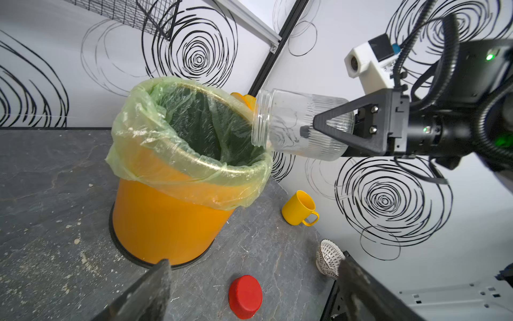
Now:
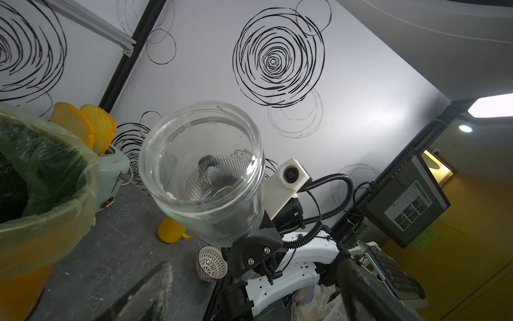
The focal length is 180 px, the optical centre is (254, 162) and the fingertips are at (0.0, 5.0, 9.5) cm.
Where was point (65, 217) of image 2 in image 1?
[259, 173]
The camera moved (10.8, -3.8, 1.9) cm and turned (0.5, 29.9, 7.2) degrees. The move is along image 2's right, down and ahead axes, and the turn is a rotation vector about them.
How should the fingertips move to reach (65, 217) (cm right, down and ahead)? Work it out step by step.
Match in image 1: (259, 173)
Lens distortion: small
Without the rotation = (259, 173) rotated by (-0.5, -29.9, -7.2) degrees = (159, 182)
Shift in x = 159 - 65 = 94 px
Pixels from centre = 159 - 254 = -95 px
Depth = (focal length * move right - pixels from centre * move ahead) / shift = (180 * 10.8 - (-95) * 1.9) / 94 = (1944 - (-180.5)) / 94 = 2124.5 / 94 = 22.6 cm
Right of the camera ~ -23.9 cm
Down from the camera ~ 6.5 cm
From the fingertips = (right, down, depth) - fingertips = (-23.9, 6.5, 22.6) - (0.0, 5.0, 9.5) = (-23.9, 1.5, 13.1) cm
Would the fingertips close on that exact spot? no
